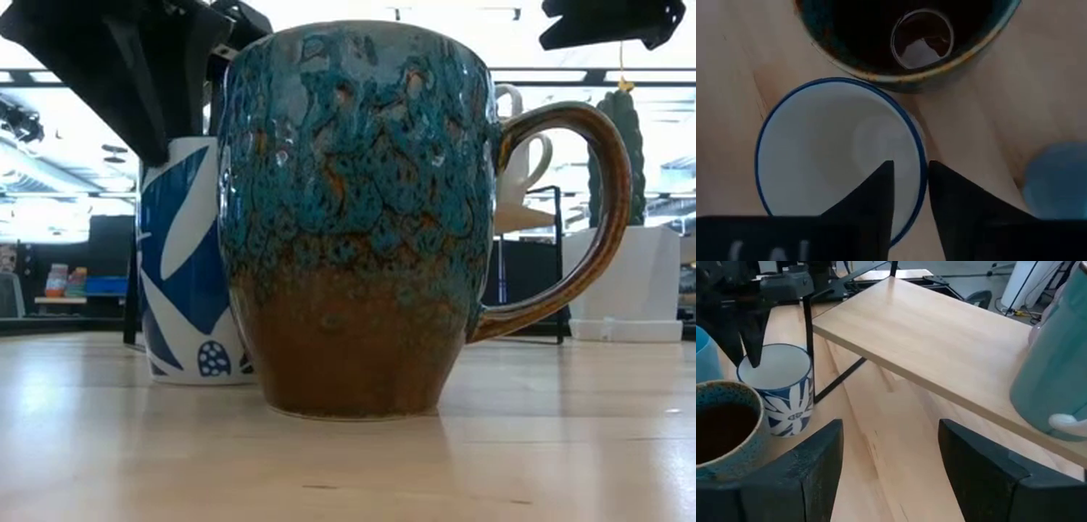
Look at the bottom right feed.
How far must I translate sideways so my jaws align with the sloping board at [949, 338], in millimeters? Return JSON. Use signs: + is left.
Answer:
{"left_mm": -85}
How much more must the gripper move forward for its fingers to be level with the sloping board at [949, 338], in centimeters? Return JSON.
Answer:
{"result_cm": 20.8}
